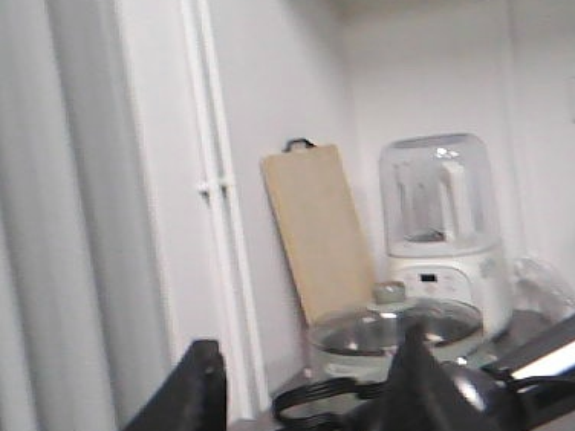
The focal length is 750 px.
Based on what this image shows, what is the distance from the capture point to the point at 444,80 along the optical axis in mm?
1504

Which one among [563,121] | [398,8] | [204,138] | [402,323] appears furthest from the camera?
[398,8]

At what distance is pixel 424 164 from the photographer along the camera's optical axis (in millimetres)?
1346

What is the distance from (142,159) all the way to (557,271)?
0.87m

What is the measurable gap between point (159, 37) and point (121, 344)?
0.42 meters

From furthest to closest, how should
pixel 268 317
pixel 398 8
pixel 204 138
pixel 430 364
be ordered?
pixel 398 8, pixel 268 317, pixel 204 138, pixel 430 364

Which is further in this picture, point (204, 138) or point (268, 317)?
point (268, 317)

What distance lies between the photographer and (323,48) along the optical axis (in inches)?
58.41

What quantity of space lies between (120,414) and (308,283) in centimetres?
41.7

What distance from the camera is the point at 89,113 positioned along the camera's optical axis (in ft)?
3.08

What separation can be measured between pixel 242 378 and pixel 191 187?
0.980 ft

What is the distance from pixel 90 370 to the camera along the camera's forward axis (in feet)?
2.96

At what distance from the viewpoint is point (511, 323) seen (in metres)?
1.36

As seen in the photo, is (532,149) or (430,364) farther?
(532,149)

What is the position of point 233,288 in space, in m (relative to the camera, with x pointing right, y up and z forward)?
(-0.081, -0.109, 1.140)

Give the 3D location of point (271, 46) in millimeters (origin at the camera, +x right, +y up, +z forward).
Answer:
(-28, 296, 1308)

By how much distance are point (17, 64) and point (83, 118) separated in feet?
0.36

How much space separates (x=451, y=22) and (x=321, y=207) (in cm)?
46.7

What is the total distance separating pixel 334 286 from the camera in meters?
1.34

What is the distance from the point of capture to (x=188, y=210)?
1.08 metres

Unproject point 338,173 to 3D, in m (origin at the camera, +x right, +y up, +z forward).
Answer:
(0.100, 0.082, 1.457)

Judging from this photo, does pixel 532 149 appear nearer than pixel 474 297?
No

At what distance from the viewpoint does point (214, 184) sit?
111.9 cm
